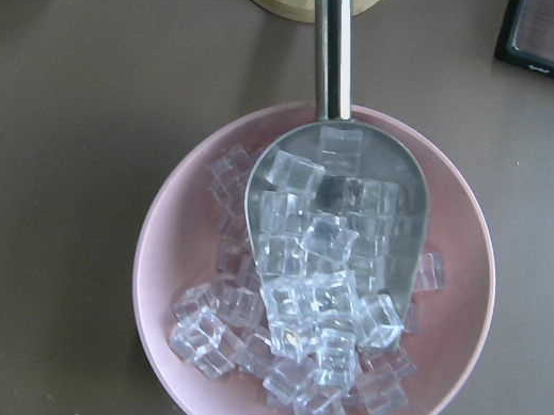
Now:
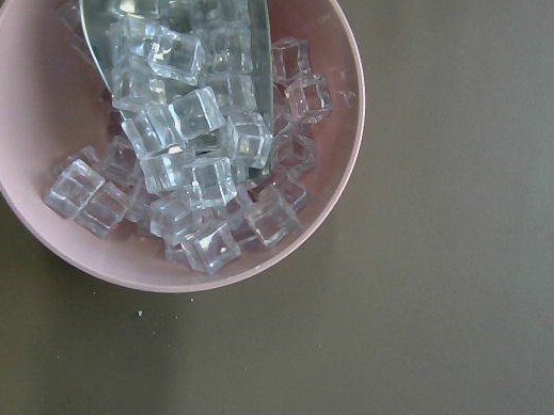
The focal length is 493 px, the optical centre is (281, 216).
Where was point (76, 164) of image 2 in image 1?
[202, 312]
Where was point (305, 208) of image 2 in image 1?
[410, 383]
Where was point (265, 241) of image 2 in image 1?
[369, 410]
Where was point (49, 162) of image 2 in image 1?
[170, 298]
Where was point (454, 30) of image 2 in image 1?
[545, 206]
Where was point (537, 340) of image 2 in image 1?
out of view
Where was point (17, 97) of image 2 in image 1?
[161, 243]
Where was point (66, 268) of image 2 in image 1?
[149, 379]
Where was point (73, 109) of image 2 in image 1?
[194, 239]
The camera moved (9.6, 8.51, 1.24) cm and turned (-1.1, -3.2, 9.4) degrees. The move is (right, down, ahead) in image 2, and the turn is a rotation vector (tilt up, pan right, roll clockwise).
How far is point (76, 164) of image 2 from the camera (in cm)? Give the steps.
Match in image 1: (202, 312)
Lens distortion: small
Without the rotation = (202, 312) rotated by (1.1, 3.2, -9.4) degrees = (246, 311)
Parallax in x = 246 − 76 = 170 px
Pixels from centre = 246 − 281 = -35 px
Depth = (focal length × move right − pixels from centre × move ahead) ÷ parallax = (493 × 9.6 − (-35) × 1.24) ÷ 170 = (4732.8 − (-43.4)) ÷ 170 = 4776.2 ÷ 170 = 28.1 cm
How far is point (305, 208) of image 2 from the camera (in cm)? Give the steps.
Match in image 1: (410, 383)
Lens distortion: small
Without the rotation = (410, 383) rotated by (1.1, 3.2, -9.4) degrees = (464, 350)
Parallax in x = 464 − 305 = 159 px
Pixels from centre = 464 − 281 = 183 px
Depth = (focal length × move right − pixels from centre × move ahead) ÷ parallax = (493 × 9.6 − 183 × 1.24) ÷ 159 = (4732.8 − 226.92) ÷ 159 = 4505.88 ÷ 159 = 28.3 cm
